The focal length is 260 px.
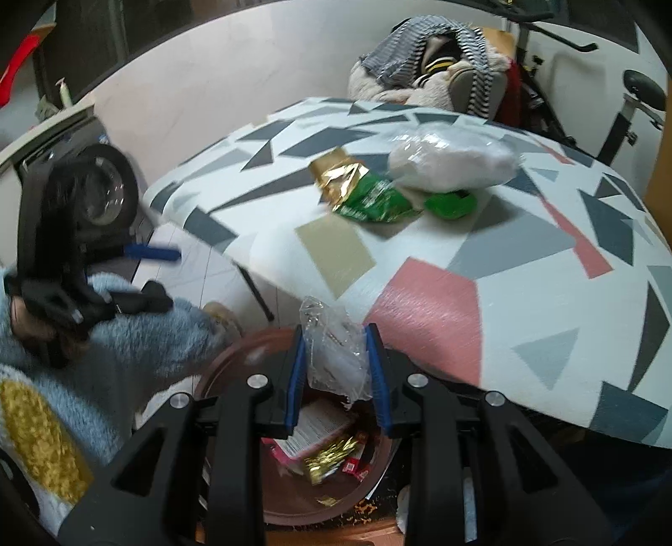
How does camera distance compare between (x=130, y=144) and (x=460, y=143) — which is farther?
(x=130, y=144)

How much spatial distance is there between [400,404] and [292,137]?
1.542 feet

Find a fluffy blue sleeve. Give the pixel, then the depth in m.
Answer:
[139, 332], 0.301 m

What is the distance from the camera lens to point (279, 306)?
2.630ft

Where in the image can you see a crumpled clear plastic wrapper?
[332,349]

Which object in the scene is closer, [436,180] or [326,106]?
[436,180]

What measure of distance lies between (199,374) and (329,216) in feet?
1.490

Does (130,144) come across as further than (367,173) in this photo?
Yes

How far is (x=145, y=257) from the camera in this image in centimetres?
19.6

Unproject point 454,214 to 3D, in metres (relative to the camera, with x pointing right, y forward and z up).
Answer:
(0.101, 0.202, 0.047)

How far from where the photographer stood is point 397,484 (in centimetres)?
39.2

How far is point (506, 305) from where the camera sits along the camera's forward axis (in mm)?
148

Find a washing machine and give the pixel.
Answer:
(101, 189)

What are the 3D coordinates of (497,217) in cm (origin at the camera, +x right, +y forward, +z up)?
(15.4, 20.9, 5.0)

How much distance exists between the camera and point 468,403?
0.071 meters

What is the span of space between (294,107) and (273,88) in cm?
53.8

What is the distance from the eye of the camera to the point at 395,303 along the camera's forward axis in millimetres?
168

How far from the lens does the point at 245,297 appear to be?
83.6cm

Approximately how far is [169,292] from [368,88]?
1149 mm

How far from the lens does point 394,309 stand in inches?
6.53
